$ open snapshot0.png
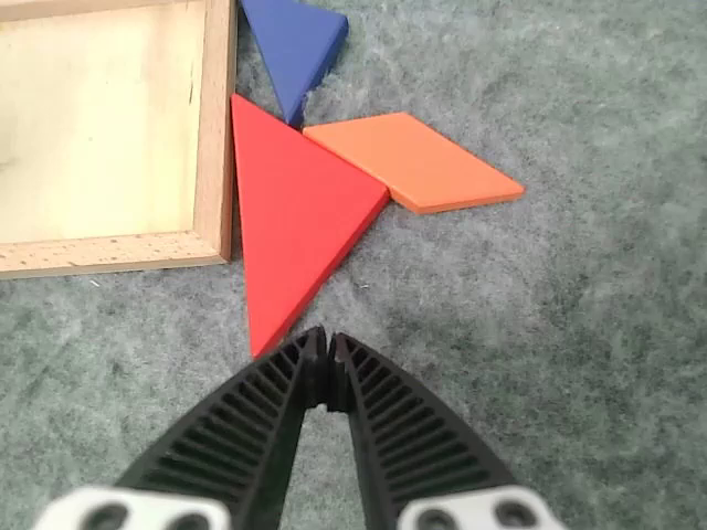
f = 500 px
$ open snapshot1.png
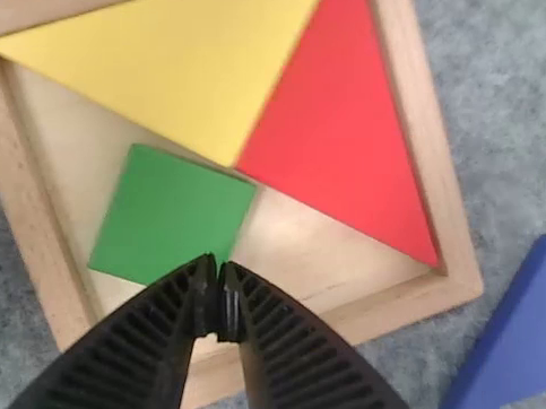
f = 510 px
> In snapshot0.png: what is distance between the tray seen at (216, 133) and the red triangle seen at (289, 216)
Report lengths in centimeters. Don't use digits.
four centimetres
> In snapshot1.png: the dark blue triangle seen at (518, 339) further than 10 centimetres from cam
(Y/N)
Y
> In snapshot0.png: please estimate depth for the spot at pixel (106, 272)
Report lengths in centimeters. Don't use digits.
seventeen centimetres
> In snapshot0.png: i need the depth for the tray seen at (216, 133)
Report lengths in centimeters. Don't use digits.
seventeen centimetres
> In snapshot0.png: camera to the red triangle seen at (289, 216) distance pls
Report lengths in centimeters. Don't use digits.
sixteen centimetres
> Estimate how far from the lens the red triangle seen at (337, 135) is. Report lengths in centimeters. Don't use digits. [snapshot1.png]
fourteen centimetres
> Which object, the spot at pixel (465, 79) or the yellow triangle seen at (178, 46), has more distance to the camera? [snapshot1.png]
the spot at pixel (465, 79)
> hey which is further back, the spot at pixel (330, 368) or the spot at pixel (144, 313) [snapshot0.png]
the spot at pixel (144, 313)
